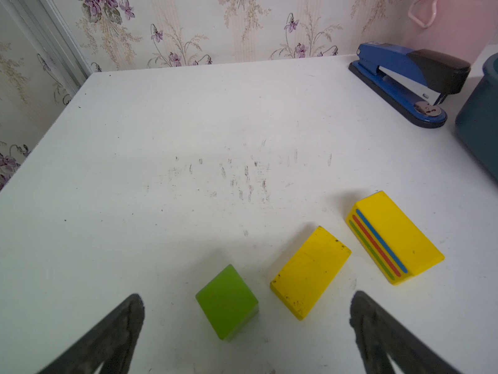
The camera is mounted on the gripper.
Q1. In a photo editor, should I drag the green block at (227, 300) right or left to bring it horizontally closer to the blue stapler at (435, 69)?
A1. Right.

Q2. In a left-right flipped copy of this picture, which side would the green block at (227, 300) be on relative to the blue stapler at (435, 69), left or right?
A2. Right.

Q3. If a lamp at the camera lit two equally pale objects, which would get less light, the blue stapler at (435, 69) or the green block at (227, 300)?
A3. The blue stapler.

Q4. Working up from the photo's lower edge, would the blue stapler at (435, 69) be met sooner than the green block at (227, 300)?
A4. No.

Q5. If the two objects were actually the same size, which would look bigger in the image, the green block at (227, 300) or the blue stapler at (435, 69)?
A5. The green block.

